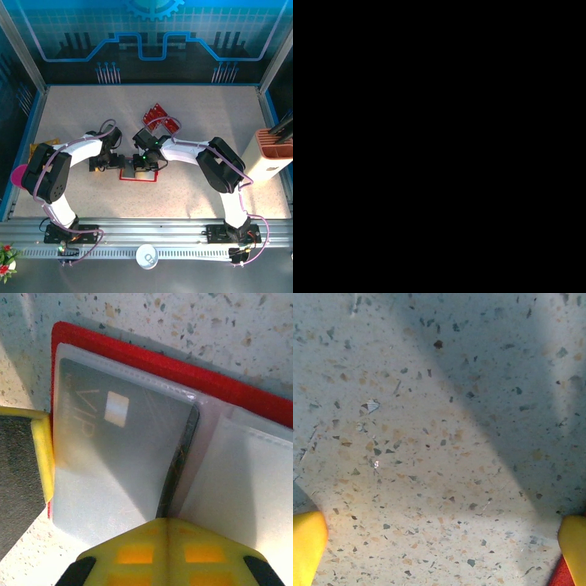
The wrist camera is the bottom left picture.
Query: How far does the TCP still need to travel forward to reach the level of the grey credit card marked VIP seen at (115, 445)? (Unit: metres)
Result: 0.012
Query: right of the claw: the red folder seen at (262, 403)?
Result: Yes.
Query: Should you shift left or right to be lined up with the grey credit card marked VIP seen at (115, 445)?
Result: left
